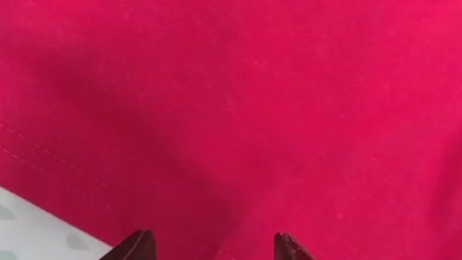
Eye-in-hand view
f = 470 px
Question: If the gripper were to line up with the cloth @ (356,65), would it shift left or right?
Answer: Confirmed: right.

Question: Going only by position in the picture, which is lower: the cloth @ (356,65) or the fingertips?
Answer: In the picture, the fingertips appear lower than the cloth @ (356,65).

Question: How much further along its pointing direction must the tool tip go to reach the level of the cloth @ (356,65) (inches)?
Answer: That'd be 2.3 in.

